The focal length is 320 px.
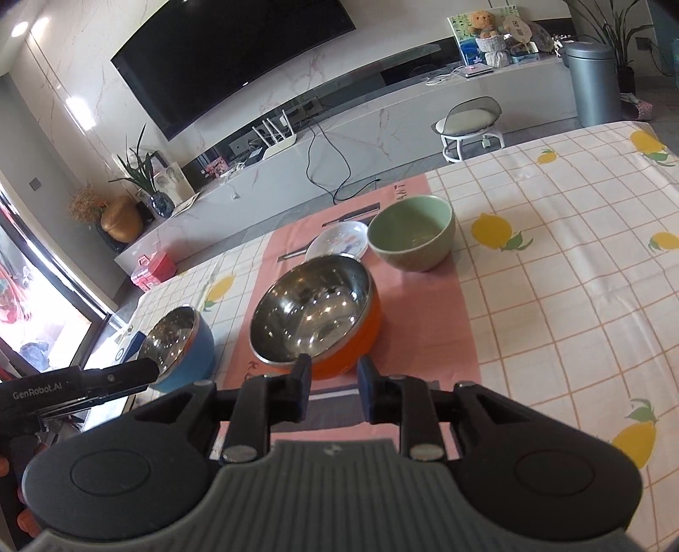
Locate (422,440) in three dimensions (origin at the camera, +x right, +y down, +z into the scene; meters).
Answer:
(0.019, 0.033, 0.060)

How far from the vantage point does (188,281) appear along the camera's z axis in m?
0.64

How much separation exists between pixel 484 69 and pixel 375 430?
5.054 ft

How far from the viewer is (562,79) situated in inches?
36.53

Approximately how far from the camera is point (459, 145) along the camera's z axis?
1.03m

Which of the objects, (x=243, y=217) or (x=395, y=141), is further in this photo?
(x=243, y=217)

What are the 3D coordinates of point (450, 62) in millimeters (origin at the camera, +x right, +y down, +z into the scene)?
(592, -1136, 1239)

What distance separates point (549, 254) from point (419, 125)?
3.987 feet

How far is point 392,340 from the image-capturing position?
300 millimetres

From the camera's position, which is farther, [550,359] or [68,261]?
[68,261]

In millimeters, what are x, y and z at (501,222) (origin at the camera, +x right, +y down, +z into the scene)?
(196, -74, 330)

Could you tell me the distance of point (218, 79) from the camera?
50.54 inches

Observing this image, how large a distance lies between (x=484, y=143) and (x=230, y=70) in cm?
125.3

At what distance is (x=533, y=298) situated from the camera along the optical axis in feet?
0.82

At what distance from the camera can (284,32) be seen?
3.624 ft

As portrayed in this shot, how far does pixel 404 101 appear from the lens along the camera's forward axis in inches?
46.91

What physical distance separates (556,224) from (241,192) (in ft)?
5.16

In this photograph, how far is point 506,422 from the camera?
0.220 feet

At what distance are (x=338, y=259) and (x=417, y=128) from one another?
1236mm

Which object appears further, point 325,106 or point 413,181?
point 325,106

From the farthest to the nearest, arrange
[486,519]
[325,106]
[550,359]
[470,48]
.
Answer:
[325,106], [470,48], [550,359], [486,519]

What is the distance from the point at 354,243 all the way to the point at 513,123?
50.48 inches

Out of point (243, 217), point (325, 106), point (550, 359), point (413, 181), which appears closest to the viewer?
point (550, 359)
